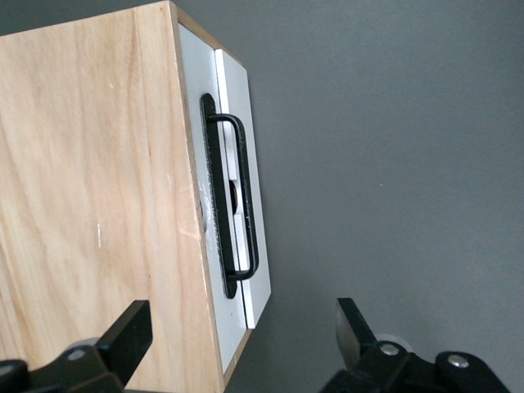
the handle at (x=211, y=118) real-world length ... 16 cm
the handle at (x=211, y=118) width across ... 4 cm
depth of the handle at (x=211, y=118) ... 30 cm
